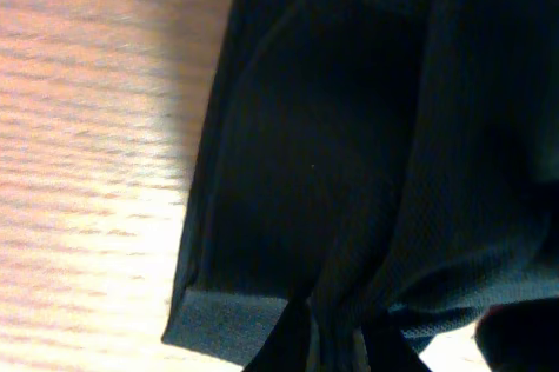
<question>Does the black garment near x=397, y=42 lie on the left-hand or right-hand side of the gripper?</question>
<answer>right</answer>
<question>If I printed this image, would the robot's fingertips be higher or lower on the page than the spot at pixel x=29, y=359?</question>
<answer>higher</answer>
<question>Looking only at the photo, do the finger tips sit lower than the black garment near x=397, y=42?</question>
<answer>yes</answer>
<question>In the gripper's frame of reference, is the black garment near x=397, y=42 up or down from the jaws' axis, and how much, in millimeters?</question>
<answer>up by 59 millimeters</answer>
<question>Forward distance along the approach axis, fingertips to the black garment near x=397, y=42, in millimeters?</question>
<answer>16 millimeters</answer>
